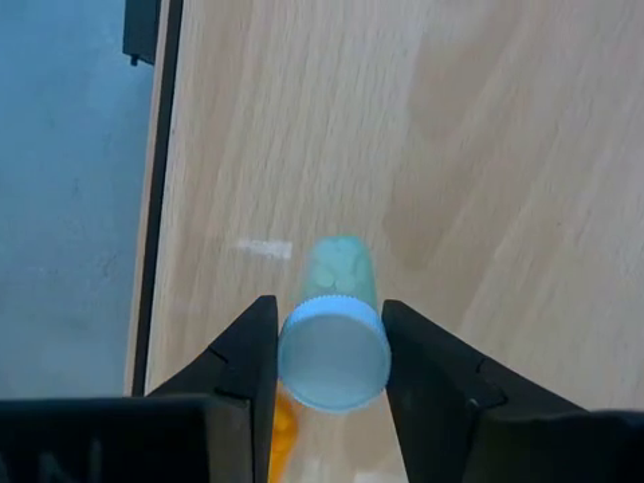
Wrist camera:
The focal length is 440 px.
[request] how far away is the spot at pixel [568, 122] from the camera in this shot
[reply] Roughly 5.8 inches.
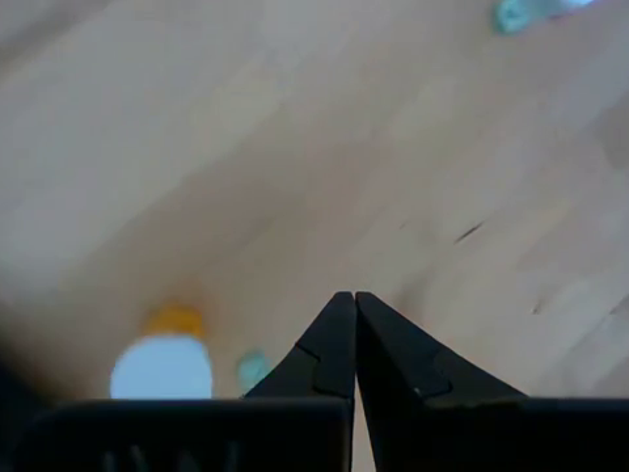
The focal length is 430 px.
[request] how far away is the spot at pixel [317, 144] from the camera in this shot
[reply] Roughly 10.4 inches.
